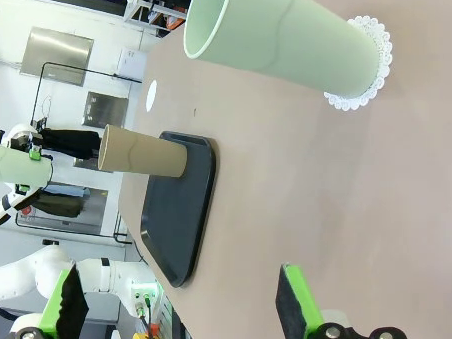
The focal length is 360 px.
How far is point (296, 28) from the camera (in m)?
0.238
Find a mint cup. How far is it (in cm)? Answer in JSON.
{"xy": [249, 22], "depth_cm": 22.6}
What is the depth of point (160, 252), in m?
0.742
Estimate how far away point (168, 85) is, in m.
0.921
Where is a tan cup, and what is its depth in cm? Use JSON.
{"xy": [127, 150], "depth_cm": 63.9}
